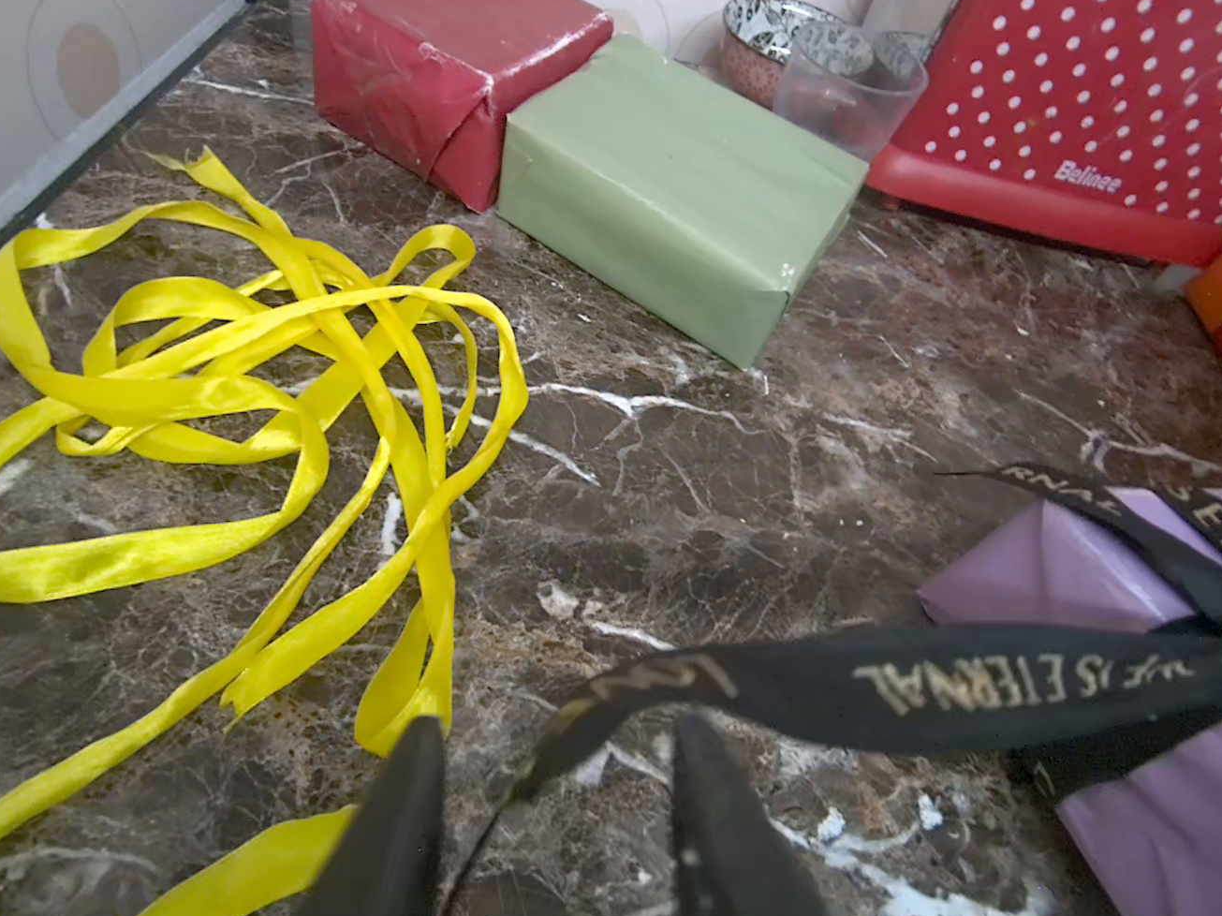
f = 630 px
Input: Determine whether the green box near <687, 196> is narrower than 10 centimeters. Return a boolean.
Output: False
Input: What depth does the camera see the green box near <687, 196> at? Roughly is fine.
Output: About 32 centimeters
